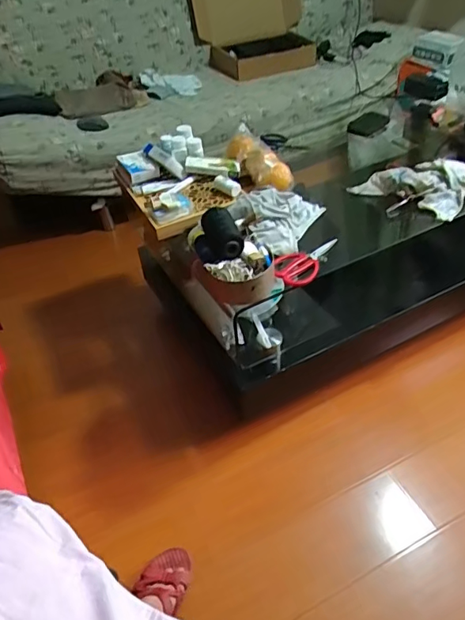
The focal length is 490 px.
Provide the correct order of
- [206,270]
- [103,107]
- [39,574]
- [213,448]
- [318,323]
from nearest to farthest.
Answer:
[39,574]
[206,270]
[213,448]
[318,323]
[103,107]

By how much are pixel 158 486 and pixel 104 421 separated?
0.848 feet

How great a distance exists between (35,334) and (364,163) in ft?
4.962

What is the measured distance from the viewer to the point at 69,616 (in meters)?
0.450

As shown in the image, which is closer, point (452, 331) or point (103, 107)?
point (452, 331)

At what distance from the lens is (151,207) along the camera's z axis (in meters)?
1.114

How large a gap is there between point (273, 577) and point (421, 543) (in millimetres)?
313

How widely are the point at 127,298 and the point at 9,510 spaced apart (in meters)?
1.153

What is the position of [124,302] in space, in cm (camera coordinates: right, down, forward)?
(-35.8, -2.5, 162.2)

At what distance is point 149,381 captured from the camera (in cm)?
138.4

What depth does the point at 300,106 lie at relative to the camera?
2.148m

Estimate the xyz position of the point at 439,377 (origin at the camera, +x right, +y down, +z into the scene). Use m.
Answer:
(0.562, 0.184, 1.330)

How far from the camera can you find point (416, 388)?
4.264 feet

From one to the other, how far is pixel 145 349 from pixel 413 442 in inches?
31.17

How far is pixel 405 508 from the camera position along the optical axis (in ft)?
3.425

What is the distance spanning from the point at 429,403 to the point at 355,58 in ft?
6.182

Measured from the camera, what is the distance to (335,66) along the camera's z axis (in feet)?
8.124

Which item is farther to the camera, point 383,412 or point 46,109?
point 46,109

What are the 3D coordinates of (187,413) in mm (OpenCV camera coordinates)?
(-120, 273, 1285)

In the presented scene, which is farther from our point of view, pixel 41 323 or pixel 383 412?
pixel 41 323

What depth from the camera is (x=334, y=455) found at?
1.139 m

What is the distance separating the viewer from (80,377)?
1367 millimetres

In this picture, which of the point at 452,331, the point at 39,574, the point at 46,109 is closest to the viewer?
the point at 39,574
